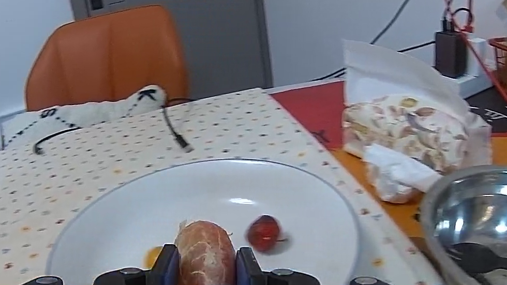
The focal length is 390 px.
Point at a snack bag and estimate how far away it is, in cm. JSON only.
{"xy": [406, 125], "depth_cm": 31.8}
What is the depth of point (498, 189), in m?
0.22
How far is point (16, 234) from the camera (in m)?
0.35
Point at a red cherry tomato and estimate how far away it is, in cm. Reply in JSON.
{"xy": [264, 233], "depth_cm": 26.0}
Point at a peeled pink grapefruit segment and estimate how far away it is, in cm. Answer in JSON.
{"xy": [203, 281], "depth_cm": 12.4}
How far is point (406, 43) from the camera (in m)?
0.88
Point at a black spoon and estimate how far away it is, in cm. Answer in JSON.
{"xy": [476, 259], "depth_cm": 20.8}
